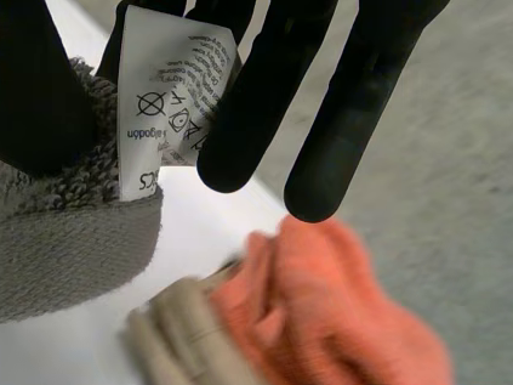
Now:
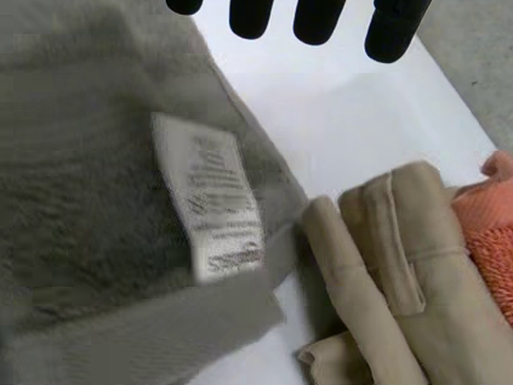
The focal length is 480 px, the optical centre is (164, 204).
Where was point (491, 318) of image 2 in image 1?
[237, 367]
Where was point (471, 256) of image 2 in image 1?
[225, 329]
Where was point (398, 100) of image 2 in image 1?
[193, 194]
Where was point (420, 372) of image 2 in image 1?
out of view
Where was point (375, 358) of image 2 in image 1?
out of view
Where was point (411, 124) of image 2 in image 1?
[206, 210]
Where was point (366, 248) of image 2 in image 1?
[165, 339]
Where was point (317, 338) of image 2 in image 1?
out of view
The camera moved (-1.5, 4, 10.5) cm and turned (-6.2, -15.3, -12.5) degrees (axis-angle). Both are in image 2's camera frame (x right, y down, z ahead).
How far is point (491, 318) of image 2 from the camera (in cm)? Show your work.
Same point in image 1: (237, 367)
Lens distortion: too large to triangulate
Depth by eye ≈ 16.1 cm
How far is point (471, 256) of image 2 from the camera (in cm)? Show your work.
Same point in image 1: (225, 329)
Lens distortion: small
Corrected for the turn = (225, 329) rotated by (6.2, 15.3, 12.5) degrees = (334, 306)
Disparity in x = 334 - 471 = -137 px
Pixels from centre = 334 - 164 = 170 px
Depth = (focal length · move right - pixels from centre · move ahead) / disparity = (480 · (-1.5) - 170 · 10.5) / (-137) = (-720 - 1785) / (-137) = -2505 / (-137) = 18.3 cm
